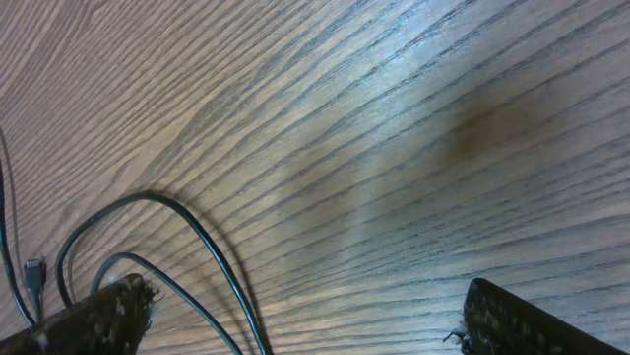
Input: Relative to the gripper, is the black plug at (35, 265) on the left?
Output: yes
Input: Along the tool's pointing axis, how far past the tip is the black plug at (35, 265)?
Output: About 14.5 cm.
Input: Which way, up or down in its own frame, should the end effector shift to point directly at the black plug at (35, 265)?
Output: Down.
